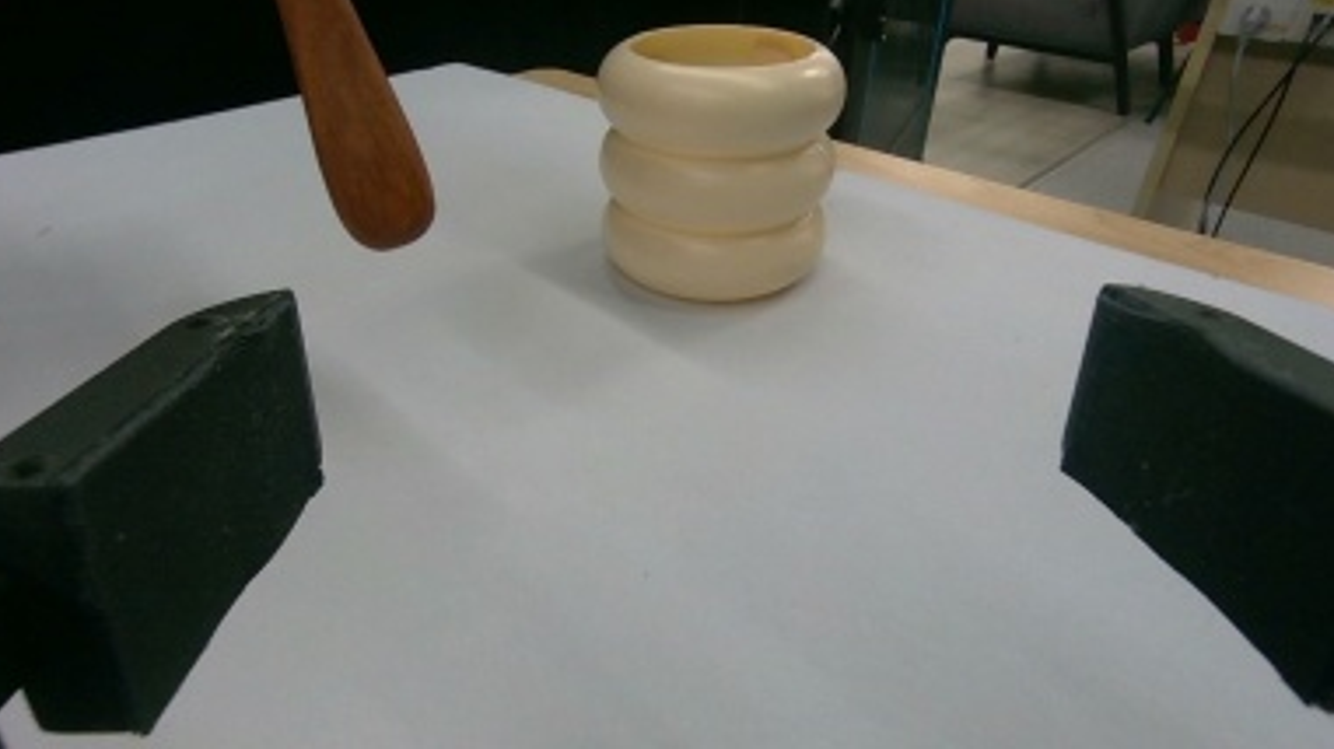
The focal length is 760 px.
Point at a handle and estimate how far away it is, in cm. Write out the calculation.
Location: (372, 162)
Edges: (300, 85), (377, 59)
Size in pixels = sqrt((377 - 300)^2 + (85 - 59)^2) = 81 px
True size: about 2.3 cm
Depth = focal length * true size / size in pixels = 760 * 2.3 / 81 = 21.6 cm
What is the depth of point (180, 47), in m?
0.76
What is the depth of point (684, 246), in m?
0.32
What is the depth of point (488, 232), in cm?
39.6
